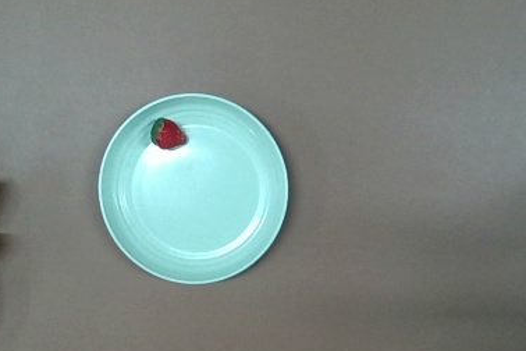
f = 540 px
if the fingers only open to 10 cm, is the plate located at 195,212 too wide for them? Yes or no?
yes
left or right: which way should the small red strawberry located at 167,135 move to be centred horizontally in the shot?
right
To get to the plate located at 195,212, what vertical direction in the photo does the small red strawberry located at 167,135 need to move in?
down
